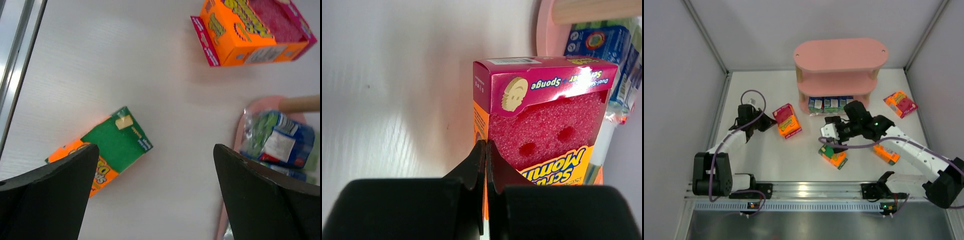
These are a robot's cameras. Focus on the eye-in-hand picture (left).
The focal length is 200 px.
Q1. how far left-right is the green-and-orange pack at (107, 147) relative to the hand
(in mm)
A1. 64 mm left.

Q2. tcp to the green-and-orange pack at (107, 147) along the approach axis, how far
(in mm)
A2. 58 mm.

